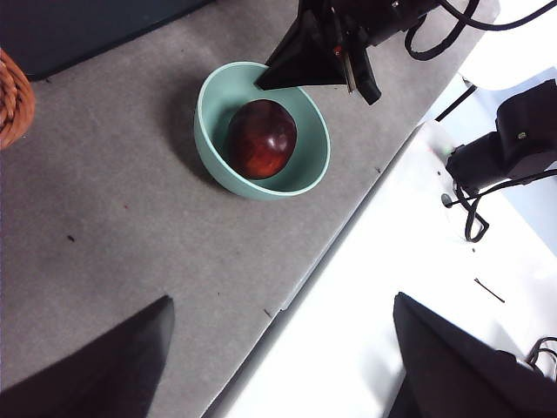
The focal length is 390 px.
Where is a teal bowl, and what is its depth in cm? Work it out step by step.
Position in the image: (229, 87)
Endpoints: (261, 64), (261, 199)
Size in pixels = 199 - 64 = 135 px
Actual size ≈ 11.8 cm
Depth = focal length × actual size / size in pixels = 390 × 11.8 / 135 = 34.1 cm
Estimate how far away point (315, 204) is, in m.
0.394
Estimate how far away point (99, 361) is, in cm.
8.4
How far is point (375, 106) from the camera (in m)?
0.490
